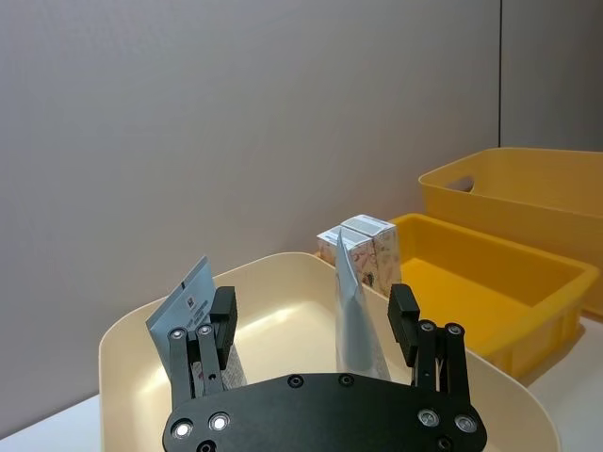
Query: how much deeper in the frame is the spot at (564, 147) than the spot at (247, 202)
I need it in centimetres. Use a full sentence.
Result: From the camera, the spot at (564, 147) is more distant than the spot at (247, 202) by 28 centimeters.
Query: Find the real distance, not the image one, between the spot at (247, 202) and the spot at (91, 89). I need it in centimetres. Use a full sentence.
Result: Measured point to point, the spot at (247, 202) and the spot at (91, 89) are 19 centimeters apart.
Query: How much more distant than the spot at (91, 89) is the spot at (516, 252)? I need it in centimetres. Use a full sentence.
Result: Along the depth axis, the spot at (516, 252) lies beyond the spot at (91, 89) by 6 centimeters.
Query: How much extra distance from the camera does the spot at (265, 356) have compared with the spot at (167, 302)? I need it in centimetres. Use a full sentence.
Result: Along the optical axis, the spot at (265, 356) is offset behind the spot at (167, 302) by 20 centimeters.
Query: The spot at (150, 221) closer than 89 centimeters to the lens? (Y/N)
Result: Y
